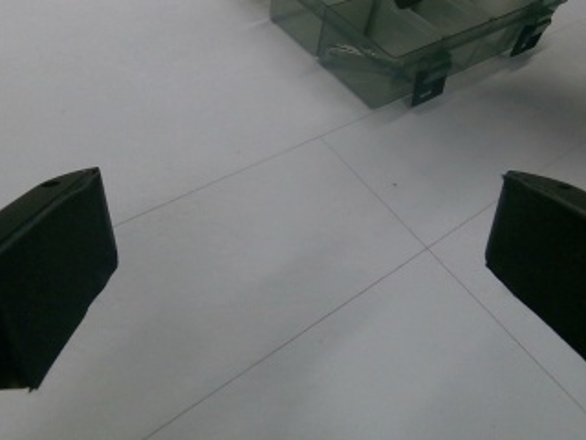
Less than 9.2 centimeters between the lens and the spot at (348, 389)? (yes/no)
No
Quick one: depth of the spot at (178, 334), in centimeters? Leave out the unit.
16.9
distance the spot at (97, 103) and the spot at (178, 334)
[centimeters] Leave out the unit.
15.8
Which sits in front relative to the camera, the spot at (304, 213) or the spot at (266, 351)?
spot at (266, 351)
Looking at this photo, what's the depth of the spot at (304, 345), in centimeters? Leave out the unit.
17.5
